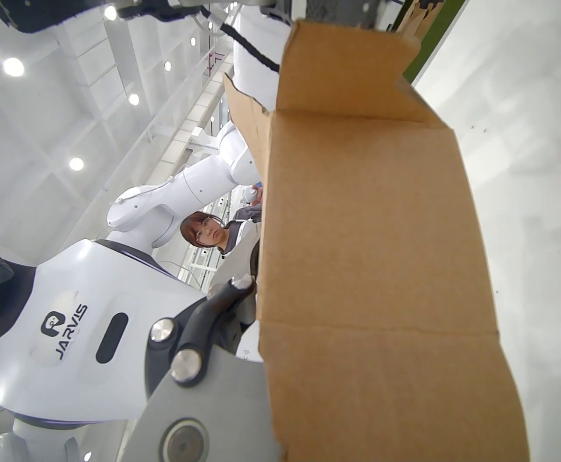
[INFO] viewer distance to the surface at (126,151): 4469 mm
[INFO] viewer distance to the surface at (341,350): 47 mm
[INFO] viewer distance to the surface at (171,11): 98 mm
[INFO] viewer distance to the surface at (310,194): 60 mm
